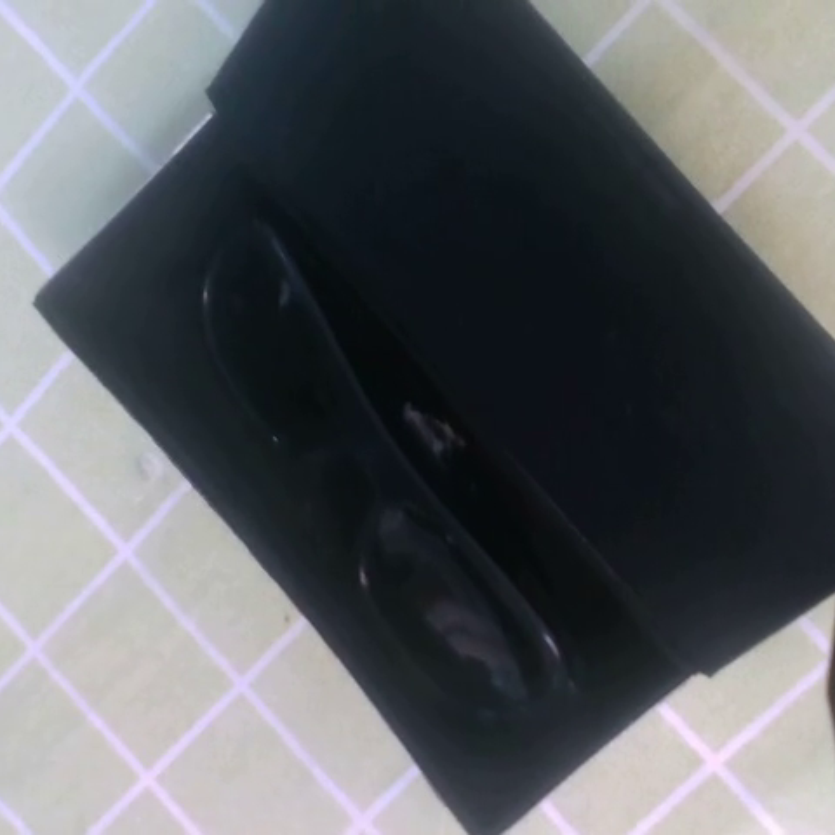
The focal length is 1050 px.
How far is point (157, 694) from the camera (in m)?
0.298
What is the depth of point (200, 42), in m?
0.292
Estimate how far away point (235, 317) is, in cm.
25.1
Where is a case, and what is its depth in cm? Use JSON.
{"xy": [660, 348], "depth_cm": 22.0}
